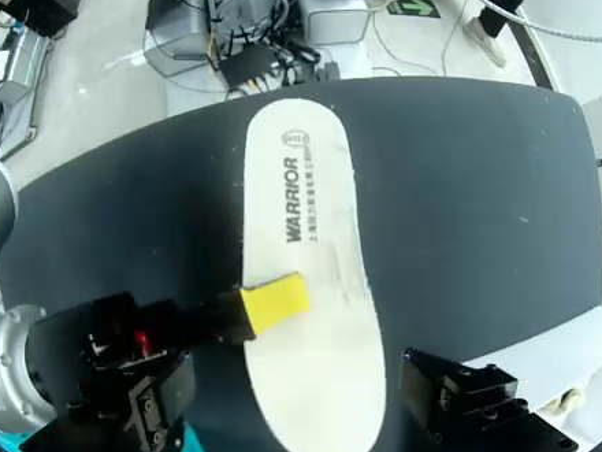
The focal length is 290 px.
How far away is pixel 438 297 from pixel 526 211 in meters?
0.187

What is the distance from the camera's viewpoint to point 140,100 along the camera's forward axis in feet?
3.393

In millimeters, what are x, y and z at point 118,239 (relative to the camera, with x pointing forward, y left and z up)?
(325, 239, -12)

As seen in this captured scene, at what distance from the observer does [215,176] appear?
1.058ft

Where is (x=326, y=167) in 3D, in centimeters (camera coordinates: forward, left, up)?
(17.5, -1.6, 3.6)

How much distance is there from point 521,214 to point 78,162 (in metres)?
0.639

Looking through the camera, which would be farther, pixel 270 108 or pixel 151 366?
pixel 270 108

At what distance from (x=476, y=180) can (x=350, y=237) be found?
25.7cm

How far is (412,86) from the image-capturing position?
32.1 centimetres

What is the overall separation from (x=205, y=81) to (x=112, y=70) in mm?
597

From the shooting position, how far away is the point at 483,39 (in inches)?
39.77

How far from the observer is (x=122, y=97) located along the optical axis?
103.7 centimetres

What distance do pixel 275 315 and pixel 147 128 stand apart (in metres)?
0.314

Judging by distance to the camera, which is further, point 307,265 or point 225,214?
point 225,214

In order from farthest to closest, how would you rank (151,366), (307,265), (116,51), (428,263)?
1. (116,51)
2. (428,263)
3. (307,265)
4. (151,366)

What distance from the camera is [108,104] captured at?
3.408 feet

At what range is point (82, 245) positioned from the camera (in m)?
0.326

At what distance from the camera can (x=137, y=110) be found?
1.034 metres

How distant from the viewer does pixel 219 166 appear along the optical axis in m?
0.323

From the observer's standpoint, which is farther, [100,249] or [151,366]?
[100,249]

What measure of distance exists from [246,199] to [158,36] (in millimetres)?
983

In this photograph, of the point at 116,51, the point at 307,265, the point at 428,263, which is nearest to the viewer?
the point at 307,265

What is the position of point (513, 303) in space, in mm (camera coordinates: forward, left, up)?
(319, -304, -101)
